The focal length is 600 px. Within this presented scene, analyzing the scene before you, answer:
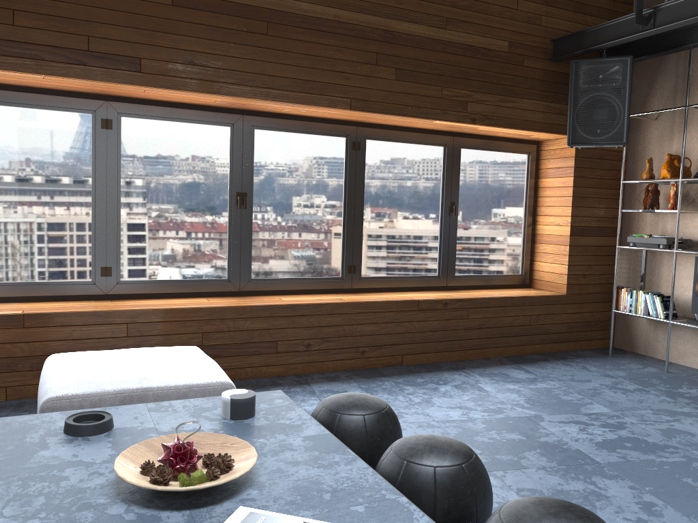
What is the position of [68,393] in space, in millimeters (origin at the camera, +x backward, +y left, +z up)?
(-2443, 1133, -538)

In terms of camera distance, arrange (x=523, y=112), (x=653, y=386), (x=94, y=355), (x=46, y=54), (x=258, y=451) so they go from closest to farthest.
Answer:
(x=258, y=451), (x=94, y=355), (x=46, y=54), (x=653, y=386), (x=523, y=112)

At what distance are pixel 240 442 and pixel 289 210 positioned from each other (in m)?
3.10

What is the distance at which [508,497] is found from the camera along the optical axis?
262 cm

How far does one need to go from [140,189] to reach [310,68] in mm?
1492

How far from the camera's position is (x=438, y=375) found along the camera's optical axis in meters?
4.58

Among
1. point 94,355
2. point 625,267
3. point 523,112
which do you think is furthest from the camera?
point 625,267

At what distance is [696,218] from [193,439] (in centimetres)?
474

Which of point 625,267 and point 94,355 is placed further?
point 625,267

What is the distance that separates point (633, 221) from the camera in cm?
563

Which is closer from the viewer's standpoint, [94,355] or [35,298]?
[94,355]

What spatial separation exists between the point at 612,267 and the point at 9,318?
502 cm

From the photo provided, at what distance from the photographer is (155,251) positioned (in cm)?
440

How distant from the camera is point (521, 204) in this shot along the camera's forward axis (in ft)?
19.0

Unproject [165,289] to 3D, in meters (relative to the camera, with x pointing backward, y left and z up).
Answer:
(-4.44, 1.34, -0.22)

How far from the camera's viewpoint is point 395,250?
17.2 ft

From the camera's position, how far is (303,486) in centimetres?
170

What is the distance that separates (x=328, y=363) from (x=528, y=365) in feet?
5.57

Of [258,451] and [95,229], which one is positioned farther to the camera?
[95,229]

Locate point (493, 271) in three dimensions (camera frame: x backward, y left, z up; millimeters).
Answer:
(-5735, -1374, -106)

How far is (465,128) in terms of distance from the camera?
16.8ft

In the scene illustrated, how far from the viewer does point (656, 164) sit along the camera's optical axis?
17.8ft

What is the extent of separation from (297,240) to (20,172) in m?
2.01
